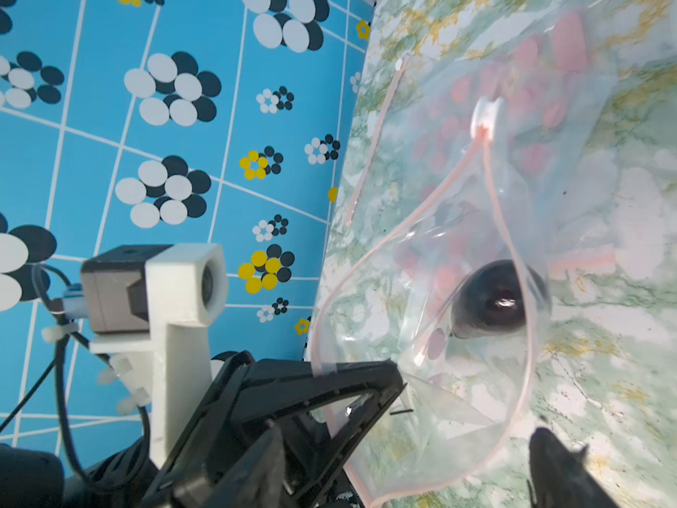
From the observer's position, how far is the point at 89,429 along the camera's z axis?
1.954 ft

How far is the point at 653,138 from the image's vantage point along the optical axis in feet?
0.748

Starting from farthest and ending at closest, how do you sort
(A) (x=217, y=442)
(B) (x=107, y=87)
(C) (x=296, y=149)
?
1. (C) (x=296, y=149)
2. (B) (x=107, y=87)
3. (A) (x=217, y=442)

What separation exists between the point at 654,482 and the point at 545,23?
0.374 meters

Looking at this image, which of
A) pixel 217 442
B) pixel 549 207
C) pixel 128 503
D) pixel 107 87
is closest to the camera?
pixel 217 442

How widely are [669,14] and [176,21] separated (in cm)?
57.9

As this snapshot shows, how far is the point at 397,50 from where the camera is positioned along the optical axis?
1.709ft

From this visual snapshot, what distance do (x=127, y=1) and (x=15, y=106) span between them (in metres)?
0.180

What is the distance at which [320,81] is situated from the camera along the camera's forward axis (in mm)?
637

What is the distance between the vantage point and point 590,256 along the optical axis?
0.841 ft

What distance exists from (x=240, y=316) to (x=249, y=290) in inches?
1.78

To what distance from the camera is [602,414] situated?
23.7cm

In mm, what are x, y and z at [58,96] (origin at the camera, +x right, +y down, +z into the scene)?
(-339, -183, 498)

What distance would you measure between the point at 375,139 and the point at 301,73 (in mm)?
196

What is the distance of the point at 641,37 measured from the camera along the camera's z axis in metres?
0.242

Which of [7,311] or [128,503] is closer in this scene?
[128,503]

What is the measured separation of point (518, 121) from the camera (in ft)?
1.071

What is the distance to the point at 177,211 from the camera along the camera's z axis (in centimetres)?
58.3

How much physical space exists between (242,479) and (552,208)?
31.0 cm

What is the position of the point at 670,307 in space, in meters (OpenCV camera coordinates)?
(0.230, 0.035, 0.209)

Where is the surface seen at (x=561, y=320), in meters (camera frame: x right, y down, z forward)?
(0.189, 0.052, 0.271)

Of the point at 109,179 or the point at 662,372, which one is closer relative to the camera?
the point at 662,372

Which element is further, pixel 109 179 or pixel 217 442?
pixel 109 179
